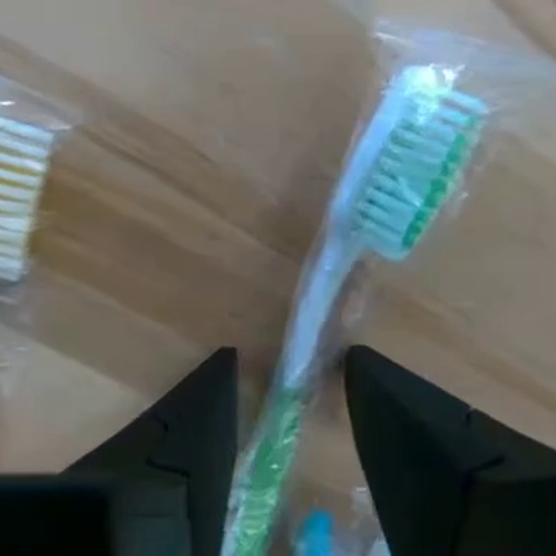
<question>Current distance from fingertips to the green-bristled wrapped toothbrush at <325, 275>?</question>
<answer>It measures 21 millimeters.</answer>
